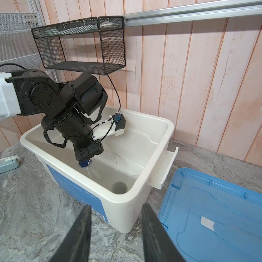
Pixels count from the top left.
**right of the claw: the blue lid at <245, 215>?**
yes

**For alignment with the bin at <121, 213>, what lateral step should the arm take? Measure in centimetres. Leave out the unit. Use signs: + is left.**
-1

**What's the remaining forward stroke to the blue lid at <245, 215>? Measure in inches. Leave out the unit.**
6

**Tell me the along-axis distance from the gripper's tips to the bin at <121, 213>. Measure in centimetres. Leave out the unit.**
10

